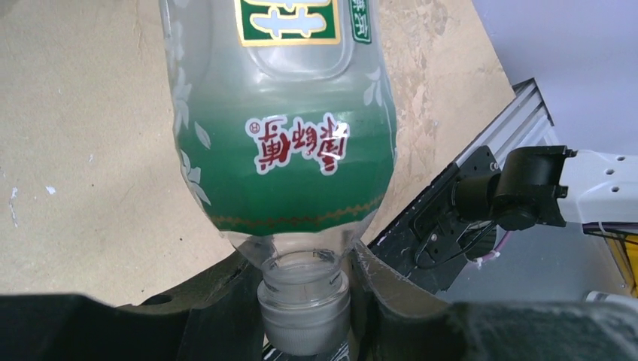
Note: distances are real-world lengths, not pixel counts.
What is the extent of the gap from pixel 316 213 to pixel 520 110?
0.613m

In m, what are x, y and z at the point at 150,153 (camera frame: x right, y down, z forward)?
(-0.157, -0.027, 0.293)

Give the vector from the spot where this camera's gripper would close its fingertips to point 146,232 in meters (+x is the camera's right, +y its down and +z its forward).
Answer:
(-0.150, 0.019, 0.138)

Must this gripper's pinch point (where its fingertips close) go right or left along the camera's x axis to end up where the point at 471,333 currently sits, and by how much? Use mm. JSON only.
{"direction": "right", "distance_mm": 22}

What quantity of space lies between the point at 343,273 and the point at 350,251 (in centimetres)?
1.1

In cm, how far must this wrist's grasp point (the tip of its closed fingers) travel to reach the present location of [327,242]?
5.9

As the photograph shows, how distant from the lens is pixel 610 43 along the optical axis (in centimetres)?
48.0

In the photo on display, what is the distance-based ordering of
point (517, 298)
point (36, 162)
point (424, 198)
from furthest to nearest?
point (517, 298) → point (424, 198) → point (36, 162)

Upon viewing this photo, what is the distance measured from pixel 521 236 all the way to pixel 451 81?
0.276 m

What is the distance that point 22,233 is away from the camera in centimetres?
24.7

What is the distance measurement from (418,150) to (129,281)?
1.210ft

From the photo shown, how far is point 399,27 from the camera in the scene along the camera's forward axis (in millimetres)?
451

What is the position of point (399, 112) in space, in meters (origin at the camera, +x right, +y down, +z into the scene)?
(0.103, -0.097, 0.438)

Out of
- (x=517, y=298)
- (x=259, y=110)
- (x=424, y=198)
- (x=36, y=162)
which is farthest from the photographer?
(x=517, y=298)

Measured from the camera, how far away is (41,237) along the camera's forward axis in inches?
9.93

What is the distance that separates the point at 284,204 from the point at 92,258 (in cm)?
26.8

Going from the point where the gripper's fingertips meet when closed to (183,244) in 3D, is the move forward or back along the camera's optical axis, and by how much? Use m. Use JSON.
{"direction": "forward", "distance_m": 0.151}

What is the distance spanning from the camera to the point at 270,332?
0.101 meters

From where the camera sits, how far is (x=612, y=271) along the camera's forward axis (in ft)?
2.156

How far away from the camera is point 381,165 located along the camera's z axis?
0.277 ft

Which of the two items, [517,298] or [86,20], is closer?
[86,20]

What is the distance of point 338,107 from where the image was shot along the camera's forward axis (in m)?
0.076

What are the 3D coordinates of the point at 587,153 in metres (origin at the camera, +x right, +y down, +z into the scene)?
(0.264, -0.031, 0.321)

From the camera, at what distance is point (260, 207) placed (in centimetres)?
7.7

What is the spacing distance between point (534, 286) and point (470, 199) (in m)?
0.243

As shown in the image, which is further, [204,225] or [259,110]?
[204,225]

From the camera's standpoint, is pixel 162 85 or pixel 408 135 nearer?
pixel 162 85
